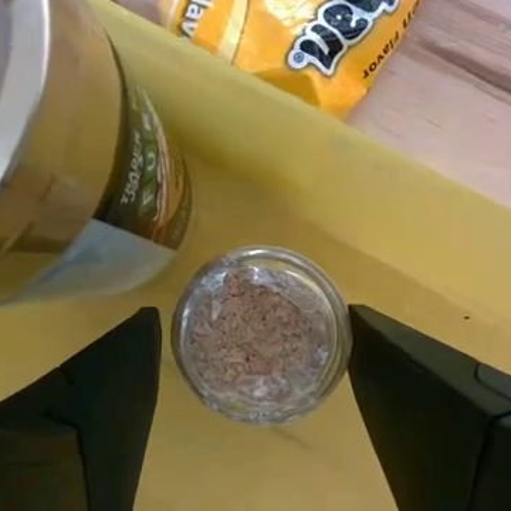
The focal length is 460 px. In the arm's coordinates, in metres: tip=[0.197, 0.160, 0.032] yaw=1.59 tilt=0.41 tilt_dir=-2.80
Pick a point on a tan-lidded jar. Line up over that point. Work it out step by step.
Tan-lidded jar: pixel (260, 328)
Spot straight below the gripper: (263, 332)
Gap right in the image ≈ 0.000 m
Gap up in the image ≈ 0.003 m
Image right, in the arm's axes = (cos(yaw), sin(yaw)) = (cos(1.59), sin(1.59)) = (-0.019, 1.000)
Image up, in the arm's axes = (-sin(yaw), cos(yaw)) = (-1.000, -0.019)
Move = gap right × image right + gap up × image up = 0.000 × (-0.019, 1.000) + 0.003 × (-1.000, -0.019) = (-0.003, 0.000) m
New position = tip + move = (0.197, 0.160) + (-0.003, 0.000) = (0.194, 0.160) m
Distance to move = √((-0.003)² + 0.000²) = 0.003 m
Lined up before moving (within 0.02 m)? 0.003 < 0.02, so yes
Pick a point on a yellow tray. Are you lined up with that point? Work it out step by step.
Yellow tray: pixel (430, 256)
Spot straight below the gripper: (263, 332)
Gap right in the image ≈ 0.052 m
Gap up in the image ≈ 0.019 m
Image right, in the arm's axes = (cos(yaw), sin(yaw)) = (cos(1.59), sin(1.59)) = (-0.019, 1.000)
Image up, in the arm's axes = (-sin(yaw), cos(yaw)) = (-1.000, -0.019)
Move = gap right × image right + gap up × image up = 0.052 × (-0.019, 1.000) + 0.019 × (-1.000, -0.019) = (-0.020, 0.052) m
New position = tip + move = (0.197, 0.160) + (-0.020, 0.052) = (0.177, 0.212) m
Distance to move = √((-0.020)² + 0.052²) = 0.056 m
Lined up (within 0.02 m)? 0.056 ≥ 0.02, so no
